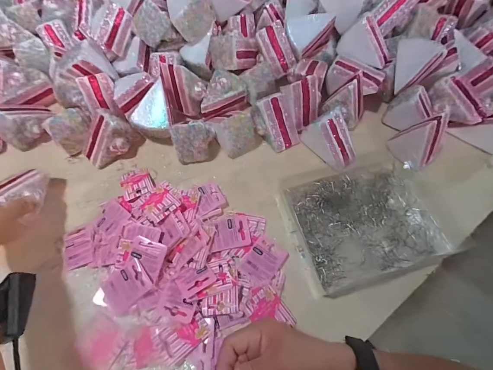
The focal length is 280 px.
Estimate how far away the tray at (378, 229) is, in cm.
42.8
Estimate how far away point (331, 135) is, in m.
0.426
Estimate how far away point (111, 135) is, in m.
0.432
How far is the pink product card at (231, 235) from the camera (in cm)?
40.2
